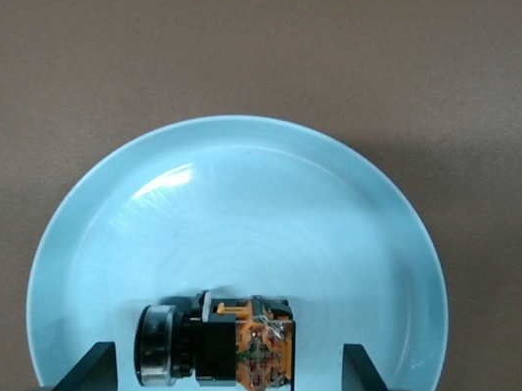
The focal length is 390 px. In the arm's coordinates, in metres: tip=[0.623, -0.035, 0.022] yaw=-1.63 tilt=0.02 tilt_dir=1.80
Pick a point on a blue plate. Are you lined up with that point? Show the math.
Blue plate: pixel (241, 206)
Spot straight below the gripper: (229, 365)
Error right in the picture ≈ 0.006 m
Error up in the picture ≈ 0.067 m
Picture right, in the arm's axes = (cos(yaw), sin(yaw)) = (cos(-1.63), sin(-1.63)) = (-0.059, -0.998)
Picture up, in the arm's axes = (-sin(yaw), cos(yaw)) = (0.998, -0.059)
Move = error right × picture right + error up × picture up = 0.006 × (-0.059, -0.998) + 0.067 × (0.998, -0.059) = (0.067, -0.010) m
New position = tip + move = (0.623, -0.035) + (0.067, -0.010) = (0.690, -0.045) m
Distance to move = √(0.067² + (-0.010)²) = 0.068 m
Lined up (within 0.02 m)? 0.068 ≥ 0.02, so no
